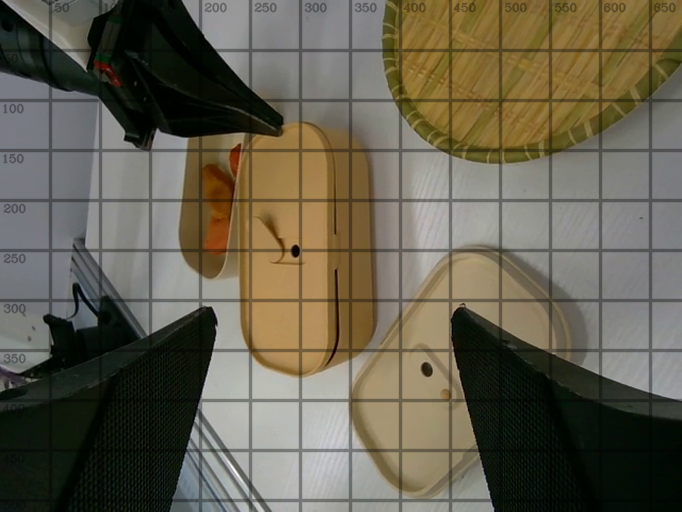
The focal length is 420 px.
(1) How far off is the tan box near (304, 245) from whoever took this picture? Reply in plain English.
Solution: Along the camera's viewing axis, the tan box near (304, 245) is 12.2 inches out.
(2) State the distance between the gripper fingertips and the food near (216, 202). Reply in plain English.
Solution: The gap from the gripper tips to the food near (216, 202) is around 12.2 inches.
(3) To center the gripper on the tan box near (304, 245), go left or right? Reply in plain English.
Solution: The side of the gripper that the tan box near (304, 245) is on is the left.
